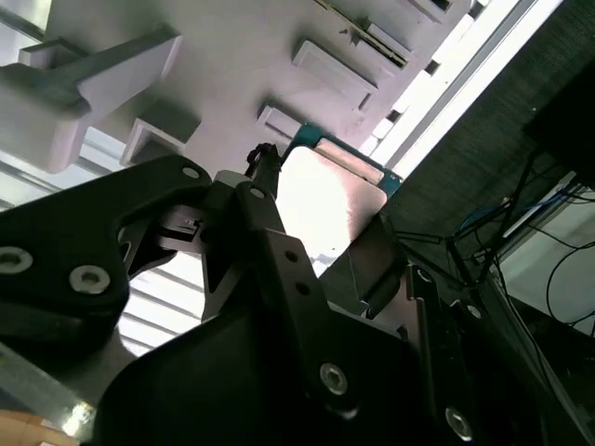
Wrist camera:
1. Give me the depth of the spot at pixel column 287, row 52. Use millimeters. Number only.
237
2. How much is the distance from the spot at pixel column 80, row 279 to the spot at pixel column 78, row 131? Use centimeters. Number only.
8.9
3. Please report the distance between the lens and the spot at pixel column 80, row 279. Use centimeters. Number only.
6.4
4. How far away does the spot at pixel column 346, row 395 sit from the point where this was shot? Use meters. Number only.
0.063
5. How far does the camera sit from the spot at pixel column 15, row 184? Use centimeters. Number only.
30.8
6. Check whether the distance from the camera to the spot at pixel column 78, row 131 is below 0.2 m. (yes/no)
Yes.
